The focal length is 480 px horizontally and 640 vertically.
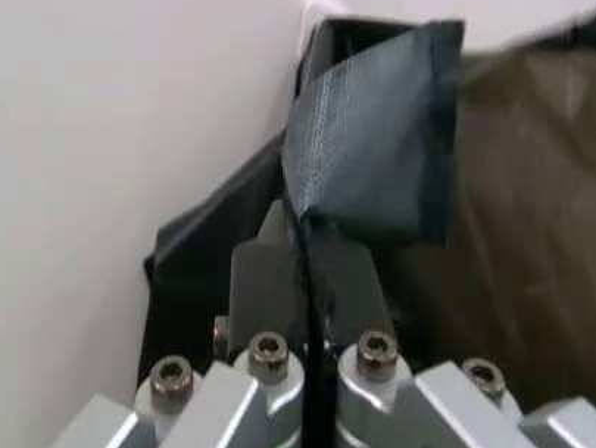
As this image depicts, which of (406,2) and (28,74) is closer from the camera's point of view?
(28,74)

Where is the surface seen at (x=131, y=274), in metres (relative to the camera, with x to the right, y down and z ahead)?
(-0.144, 0.033, 0.404)

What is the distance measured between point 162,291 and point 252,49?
0.18m

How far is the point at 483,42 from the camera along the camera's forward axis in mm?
579

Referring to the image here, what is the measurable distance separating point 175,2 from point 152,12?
0.85 inches

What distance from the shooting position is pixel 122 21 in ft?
1.22

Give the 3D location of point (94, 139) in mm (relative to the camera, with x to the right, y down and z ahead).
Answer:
(-163, -51, 372)

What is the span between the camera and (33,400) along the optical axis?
37.4 cm

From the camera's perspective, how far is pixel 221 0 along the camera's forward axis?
0.41 metres

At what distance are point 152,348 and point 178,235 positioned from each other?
0.231ft

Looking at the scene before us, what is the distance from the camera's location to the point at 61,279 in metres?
0.37

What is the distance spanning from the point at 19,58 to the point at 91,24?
57 mm

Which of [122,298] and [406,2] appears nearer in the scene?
[122,298]

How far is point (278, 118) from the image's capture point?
456 millimetres

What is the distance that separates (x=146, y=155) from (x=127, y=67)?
5.6 cm

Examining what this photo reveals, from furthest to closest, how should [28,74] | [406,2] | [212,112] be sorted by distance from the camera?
[406,2], [212,112], [28,74]

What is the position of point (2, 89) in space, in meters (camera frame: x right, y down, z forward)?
(-0.218, -0.075, 0.332)

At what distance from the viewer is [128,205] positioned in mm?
393

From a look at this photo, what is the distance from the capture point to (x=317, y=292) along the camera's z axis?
0.11m

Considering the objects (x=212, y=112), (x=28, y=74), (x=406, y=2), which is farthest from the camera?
(x=406, y=2)

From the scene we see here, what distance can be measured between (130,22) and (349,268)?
0.33 meters

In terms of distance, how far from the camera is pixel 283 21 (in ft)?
1.46
